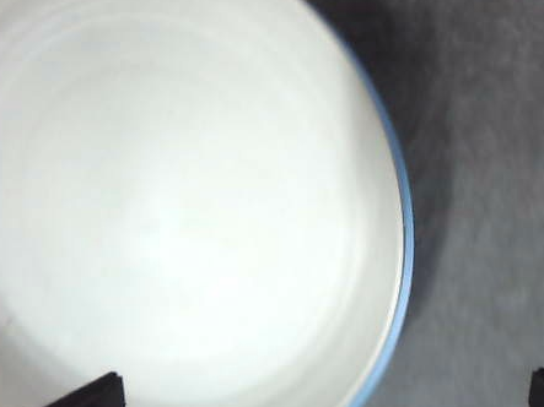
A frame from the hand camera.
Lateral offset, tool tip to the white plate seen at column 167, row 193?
0.066 m left
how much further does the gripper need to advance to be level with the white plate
0.117 m
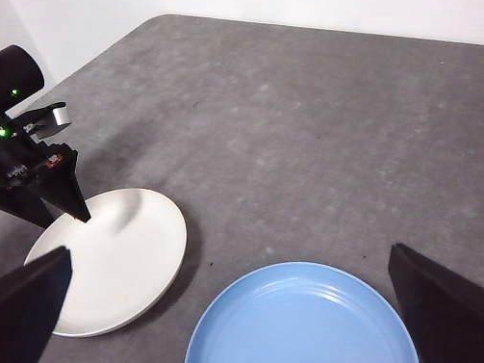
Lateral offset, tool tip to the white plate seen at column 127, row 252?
0.123 m left
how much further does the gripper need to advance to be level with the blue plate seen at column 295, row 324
0.225 m
